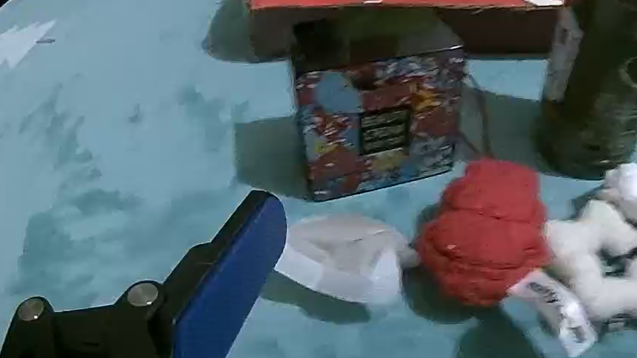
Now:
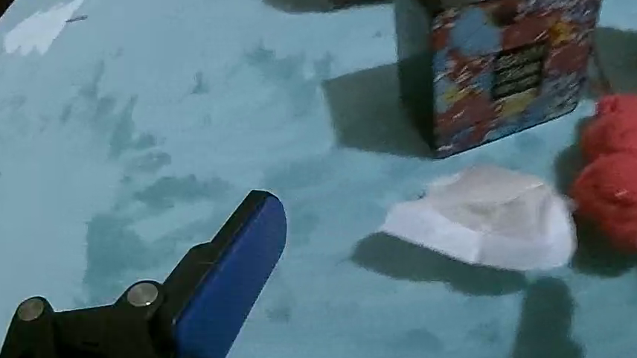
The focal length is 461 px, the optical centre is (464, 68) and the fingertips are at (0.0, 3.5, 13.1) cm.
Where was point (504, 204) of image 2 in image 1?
[347, 243]
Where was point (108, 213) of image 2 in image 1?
[46, 212]
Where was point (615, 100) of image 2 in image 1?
[481, 164]
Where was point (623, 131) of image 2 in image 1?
[469, 192]
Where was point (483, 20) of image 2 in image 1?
[343, 83]
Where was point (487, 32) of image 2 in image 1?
[348, 94]
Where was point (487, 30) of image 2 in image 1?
[348, 92]
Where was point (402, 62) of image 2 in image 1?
[292, 114]
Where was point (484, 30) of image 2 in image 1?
[345, 92]
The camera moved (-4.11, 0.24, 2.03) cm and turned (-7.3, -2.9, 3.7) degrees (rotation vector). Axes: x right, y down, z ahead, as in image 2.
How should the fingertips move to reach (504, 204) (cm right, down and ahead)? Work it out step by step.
In image 1: (347, 243)
Lens distortion: too large to triangulate
Depth ~ 13.1 cm
Right of the camera = (x - centre x) * depth / focal length = (504 - 464) * 13.1 / 461 = 1.1 cm
Down from the camera = (y - centre y) * depth / focal length = (204 - 68) * 13.1 / 461 = 3.9 cm
From the fingertips = (right, down, depth) - fingertips = (1.1, 3.9, 13.1) - (0.0, 3.5, 13.1) = (1.1, 0.4, 0.0) cm
Between the fingers? yes
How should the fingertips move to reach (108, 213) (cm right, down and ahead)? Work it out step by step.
In image 1: (46, 212)
Lens distortion: too large to triangulate
Depth ~ 13.9 cm
Right of the camera ~ -14.5 cm
Down from the camera ~ 5.9 cm
From the fingertips = (right, down, depth) - fingertips = (-14.5, 5.9, 13.9) - (0.0, 3.5, 13.1) = (-14.5, 2.4, 0.8) cm
Between the fingers? no
